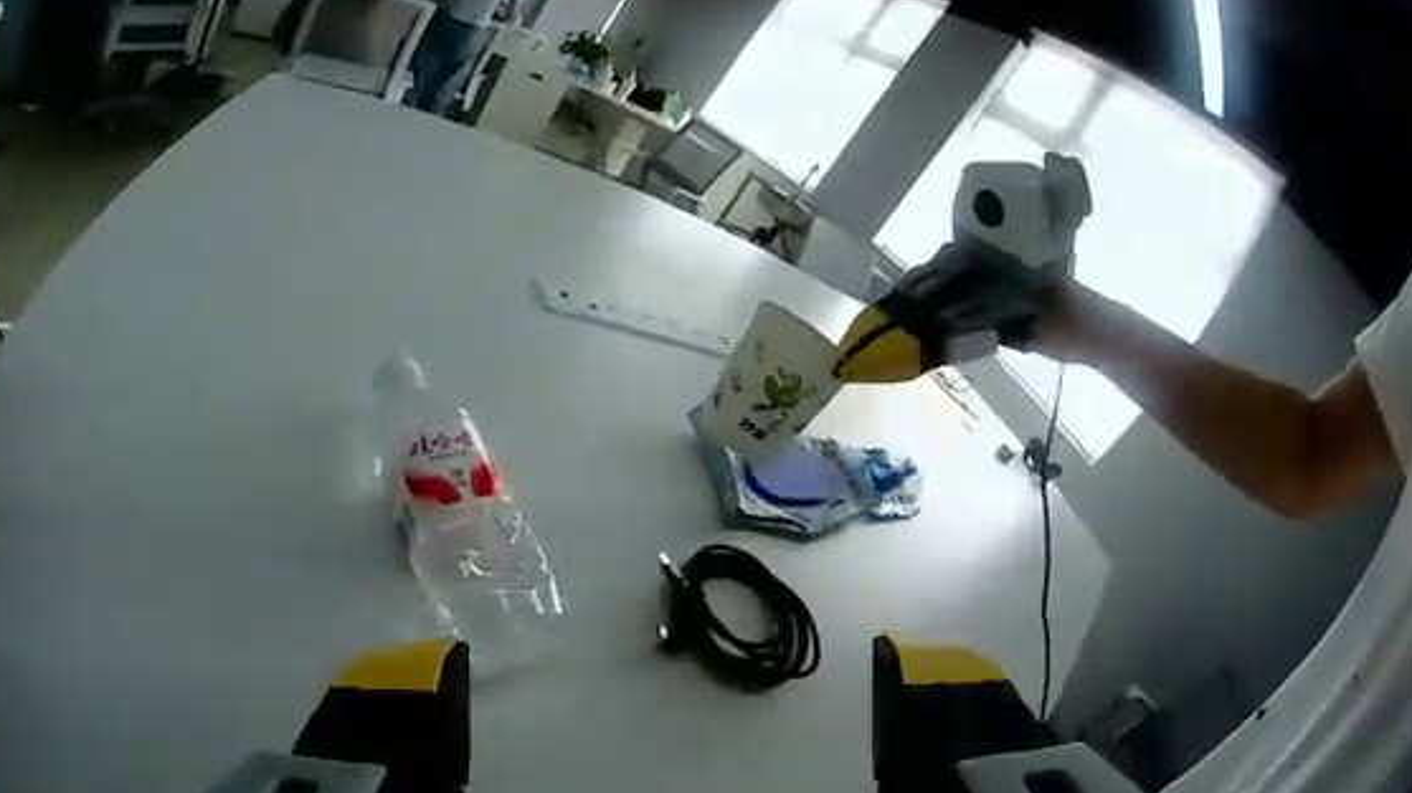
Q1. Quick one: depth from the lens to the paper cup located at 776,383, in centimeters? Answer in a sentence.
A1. The estimated depth of the paper cup located at 776,383 from the camera is 28.7 centimeters.

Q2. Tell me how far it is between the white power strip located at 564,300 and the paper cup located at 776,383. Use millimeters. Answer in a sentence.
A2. The vector from the white power strip located at 564,300 to the paper cup located at 776,383 has a length of 306 millimeters.

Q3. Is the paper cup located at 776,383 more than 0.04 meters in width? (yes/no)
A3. Yes

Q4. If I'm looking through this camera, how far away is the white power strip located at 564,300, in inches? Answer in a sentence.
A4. The camera is separated from the white power strip located at 564,300 by 20.7 inches.

